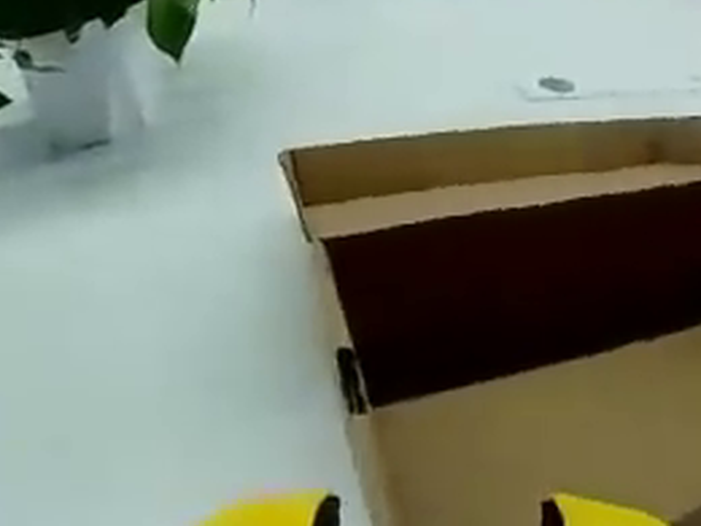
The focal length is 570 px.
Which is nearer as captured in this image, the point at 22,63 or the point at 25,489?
the point at 25,489

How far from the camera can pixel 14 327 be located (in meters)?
0.334

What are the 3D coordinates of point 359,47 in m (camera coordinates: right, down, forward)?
(0.006, -0.266, 0.672)

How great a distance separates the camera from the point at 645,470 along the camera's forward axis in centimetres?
22.8

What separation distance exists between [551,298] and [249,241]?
20.7 centimetres

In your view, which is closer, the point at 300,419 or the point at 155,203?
the point at 300,419

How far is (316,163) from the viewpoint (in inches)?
14.83

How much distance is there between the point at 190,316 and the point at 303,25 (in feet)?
1.847

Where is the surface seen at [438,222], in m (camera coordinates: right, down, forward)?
(0.038, -0.017, 0.242)

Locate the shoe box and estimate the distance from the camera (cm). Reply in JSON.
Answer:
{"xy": [632, 424], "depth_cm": 24.8}

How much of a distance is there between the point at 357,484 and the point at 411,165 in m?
0.222

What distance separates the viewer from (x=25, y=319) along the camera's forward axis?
1.110 feet

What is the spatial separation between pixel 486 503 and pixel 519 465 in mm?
25

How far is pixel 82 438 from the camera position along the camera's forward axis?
27.0 centimetres

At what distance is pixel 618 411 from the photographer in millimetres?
255

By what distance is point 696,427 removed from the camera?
240 mm

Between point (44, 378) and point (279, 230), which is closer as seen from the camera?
point (44, 378)

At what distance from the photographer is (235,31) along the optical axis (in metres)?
0.766
